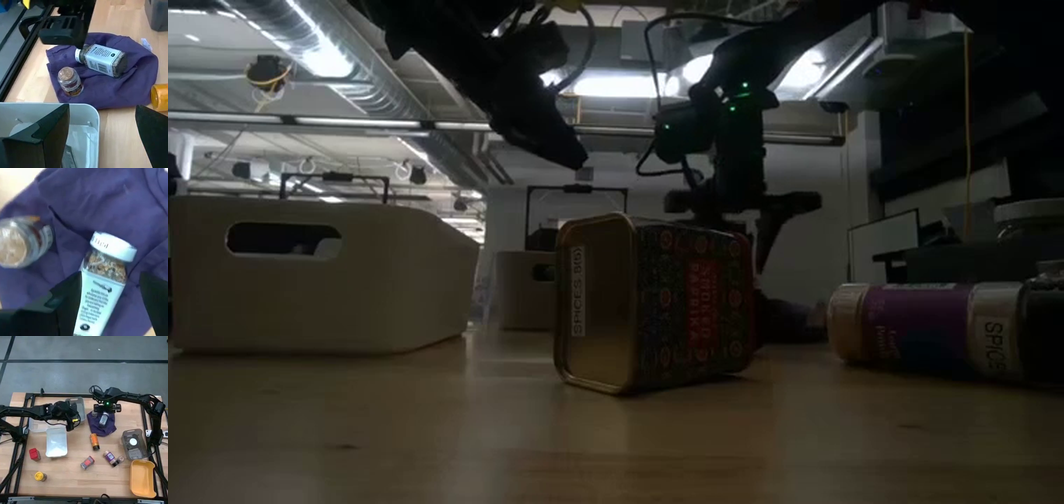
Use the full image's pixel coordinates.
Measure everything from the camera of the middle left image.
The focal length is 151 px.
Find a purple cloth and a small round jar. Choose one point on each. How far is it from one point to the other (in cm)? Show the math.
Purple cloth: at (136, 210), depth ~ 15.2 cm
Small round jar: at (15, 242), depth ~ 11.2 cm
Gap across the image ~ 10.7 cm
Depth gap = 15.2 - 11.2 = 4.0 cm
Distance = sqrt(gap across the image**2 + depth gap**2) = sqrt(10.7**2 + 4.0**2) = 11.4 cm
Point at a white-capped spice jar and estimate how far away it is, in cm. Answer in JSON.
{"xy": [104, 278], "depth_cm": 13.1}
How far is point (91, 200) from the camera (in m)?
0.144
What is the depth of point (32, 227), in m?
0.125
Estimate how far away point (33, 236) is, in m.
0.120
